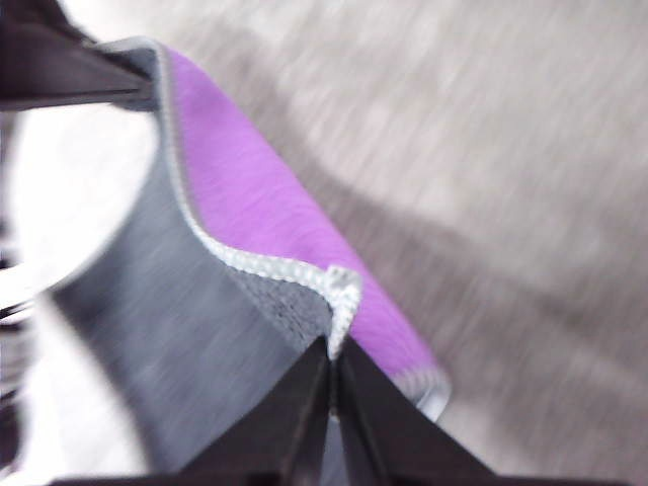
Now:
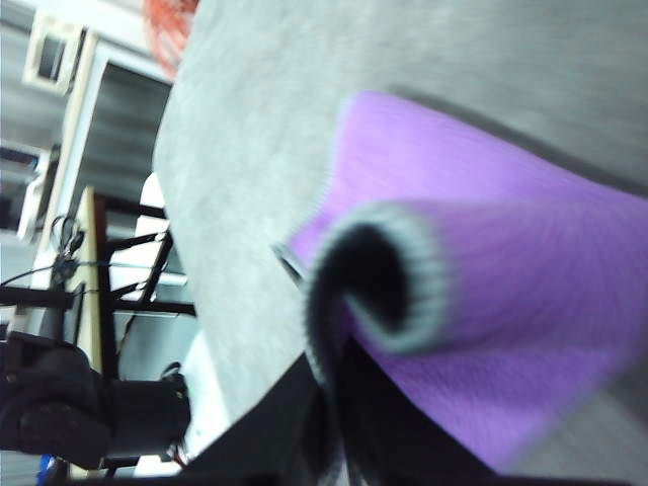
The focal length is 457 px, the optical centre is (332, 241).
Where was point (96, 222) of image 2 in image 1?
out of view
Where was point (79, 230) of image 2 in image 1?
out of view
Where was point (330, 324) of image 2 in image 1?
on the gripper
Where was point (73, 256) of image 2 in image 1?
out of view
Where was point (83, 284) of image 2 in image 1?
out of view
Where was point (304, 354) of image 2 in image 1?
on the gripper
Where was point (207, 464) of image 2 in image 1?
on the gripper
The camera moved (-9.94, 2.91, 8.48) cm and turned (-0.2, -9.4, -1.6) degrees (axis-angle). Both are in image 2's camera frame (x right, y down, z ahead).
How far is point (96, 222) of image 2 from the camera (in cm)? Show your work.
In image 1: out of view, so can't triangulate
Depth by eye ~ 116.6 cm
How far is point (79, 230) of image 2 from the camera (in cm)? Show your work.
In image 1: out of view, so can't triangulate
Depth by eye ~ 117.5 cm
